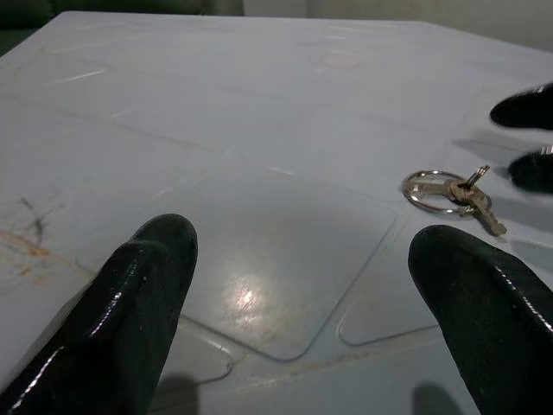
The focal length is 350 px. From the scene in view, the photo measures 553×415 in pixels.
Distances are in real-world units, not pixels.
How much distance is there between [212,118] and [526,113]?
222 mm

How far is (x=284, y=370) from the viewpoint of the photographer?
0.372 ft

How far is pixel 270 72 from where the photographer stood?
39.2 cm

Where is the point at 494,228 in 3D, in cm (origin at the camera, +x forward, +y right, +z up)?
(17.3, 10.6, -1.1)

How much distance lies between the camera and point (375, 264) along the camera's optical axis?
15.4cm

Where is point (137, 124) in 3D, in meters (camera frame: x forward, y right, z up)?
(0.259, -0.106, 0.060)

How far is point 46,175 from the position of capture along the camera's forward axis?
7.77 inches

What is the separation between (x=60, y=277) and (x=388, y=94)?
0.319 m

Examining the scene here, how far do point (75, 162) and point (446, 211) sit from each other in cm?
21.6

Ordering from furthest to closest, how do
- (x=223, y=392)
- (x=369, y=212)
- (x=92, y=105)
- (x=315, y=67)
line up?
1. (x=315, y=67)
2. (x=92, y=105)
3. (x=369, y=212)
4. (x=223, y=392)

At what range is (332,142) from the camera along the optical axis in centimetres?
25.1

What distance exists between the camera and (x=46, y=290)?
0.437 ft

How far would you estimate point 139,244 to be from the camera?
7.6 centimetres

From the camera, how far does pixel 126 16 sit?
0.653 meters

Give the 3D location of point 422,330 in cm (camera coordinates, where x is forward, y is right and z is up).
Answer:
(12.8, 5.2, -4.6)

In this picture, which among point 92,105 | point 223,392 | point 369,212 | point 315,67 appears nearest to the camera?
point 223,392

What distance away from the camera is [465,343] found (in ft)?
0.256

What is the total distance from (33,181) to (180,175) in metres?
0.079

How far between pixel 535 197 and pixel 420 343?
13.9 centimetres

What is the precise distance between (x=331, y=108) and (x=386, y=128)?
0.056 metres

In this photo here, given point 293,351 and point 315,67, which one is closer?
point 293,351

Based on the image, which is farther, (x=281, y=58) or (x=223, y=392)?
(x=281, y=58)

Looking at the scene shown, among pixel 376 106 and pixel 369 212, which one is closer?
pixel 369 212
